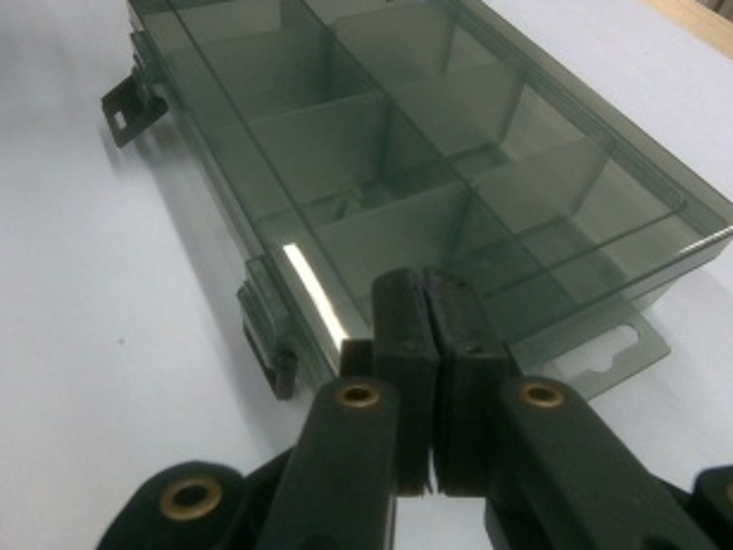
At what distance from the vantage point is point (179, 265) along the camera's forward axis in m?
0.180

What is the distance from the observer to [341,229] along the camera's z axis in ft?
0.451

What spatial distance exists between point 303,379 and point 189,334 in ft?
0.133

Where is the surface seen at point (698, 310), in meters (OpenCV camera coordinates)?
(0.123, 0.013, 0.189)

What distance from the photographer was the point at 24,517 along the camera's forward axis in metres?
0.129

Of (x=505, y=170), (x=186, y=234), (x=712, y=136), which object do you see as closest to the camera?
(x=505, y=170)

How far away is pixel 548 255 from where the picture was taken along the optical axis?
5.52 inches

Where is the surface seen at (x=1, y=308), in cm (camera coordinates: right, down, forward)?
(-11.6, 1.1, 16.4)

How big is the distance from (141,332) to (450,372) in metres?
0.122

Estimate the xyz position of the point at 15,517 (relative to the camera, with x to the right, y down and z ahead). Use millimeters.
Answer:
(-88, 61, 129)

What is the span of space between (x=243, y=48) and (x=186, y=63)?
0.025m

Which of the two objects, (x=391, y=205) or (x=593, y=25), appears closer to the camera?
(x=391, y=205)

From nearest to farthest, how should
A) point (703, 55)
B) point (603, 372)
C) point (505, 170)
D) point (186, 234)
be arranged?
point (603, 372), point (505, 170), point (186, 234), point (703, 55)

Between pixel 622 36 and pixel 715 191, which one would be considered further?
pixel 622 36

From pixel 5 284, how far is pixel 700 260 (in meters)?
0.220

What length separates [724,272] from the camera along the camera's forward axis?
0.202m

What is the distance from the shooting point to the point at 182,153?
0.213 m

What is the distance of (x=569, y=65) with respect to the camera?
28.3cm

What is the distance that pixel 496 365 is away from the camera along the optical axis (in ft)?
0.244

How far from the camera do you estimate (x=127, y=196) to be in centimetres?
19.7

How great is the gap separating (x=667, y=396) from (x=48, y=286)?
20.7 cm

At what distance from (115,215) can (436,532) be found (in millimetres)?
153

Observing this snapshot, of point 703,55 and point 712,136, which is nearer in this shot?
point 712,136
